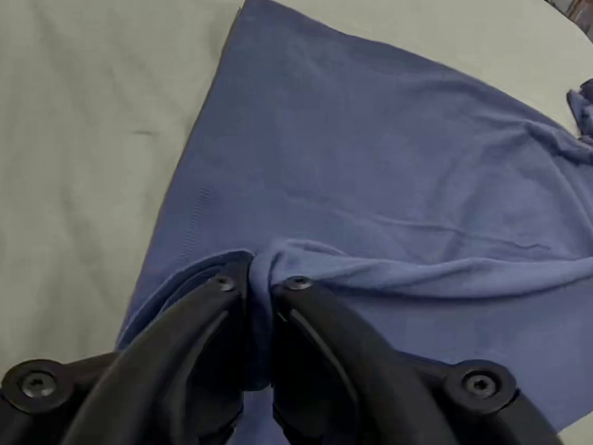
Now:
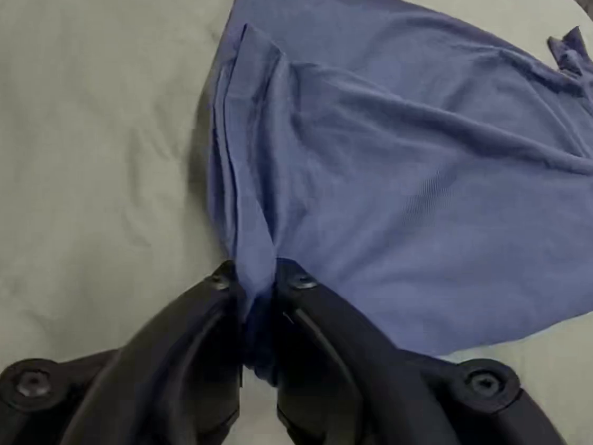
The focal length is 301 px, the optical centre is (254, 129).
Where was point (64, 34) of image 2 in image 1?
[17, 101]
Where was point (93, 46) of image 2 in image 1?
[47, 124]
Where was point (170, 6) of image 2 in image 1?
[141, 68]
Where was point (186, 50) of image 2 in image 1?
[155, 141]
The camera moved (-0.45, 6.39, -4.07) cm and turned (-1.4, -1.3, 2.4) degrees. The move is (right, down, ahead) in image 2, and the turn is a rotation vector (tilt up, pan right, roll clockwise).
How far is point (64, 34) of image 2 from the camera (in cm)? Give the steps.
In image 1: (17, 101)
Lens distortion: too large to triangulate
Depth ~ 21.8 cm
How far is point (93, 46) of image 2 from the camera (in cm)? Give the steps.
In image 1: (47, 124)
Lens distortion: too large to triangulate
Depth ~ 21.2 cm
